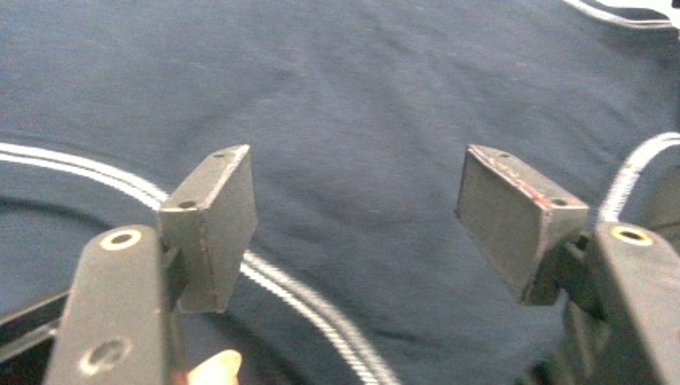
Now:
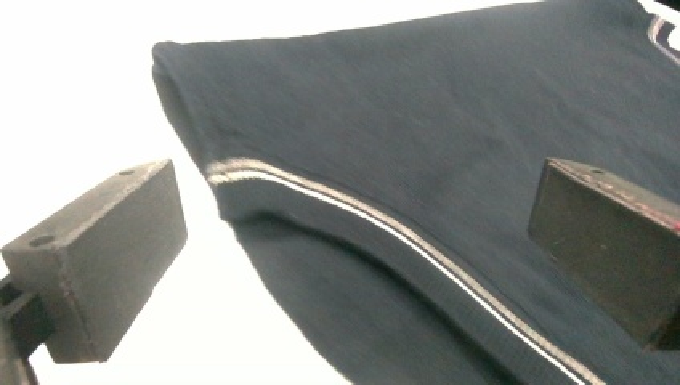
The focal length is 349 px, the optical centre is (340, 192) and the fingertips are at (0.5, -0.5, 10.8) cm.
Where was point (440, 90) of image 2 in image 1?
[237, 28]
